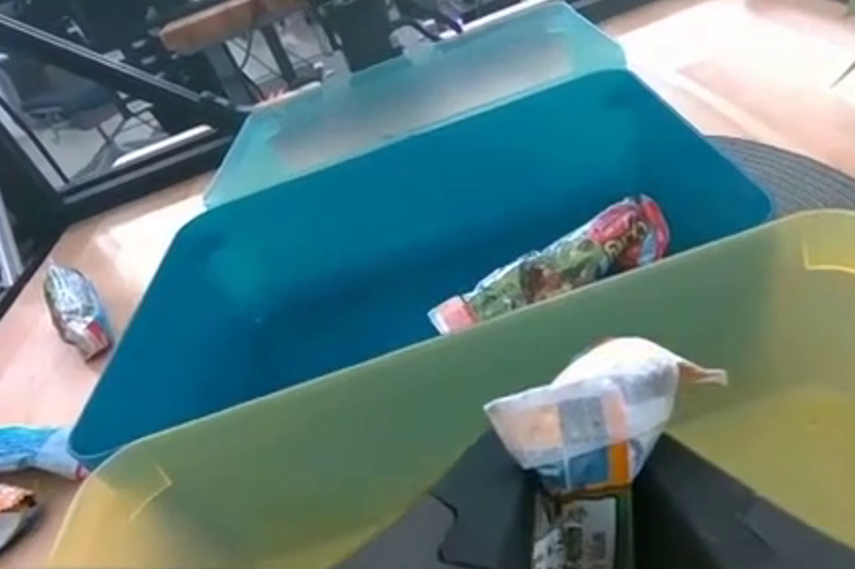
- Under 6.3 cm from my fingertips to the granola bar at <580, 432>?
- yes
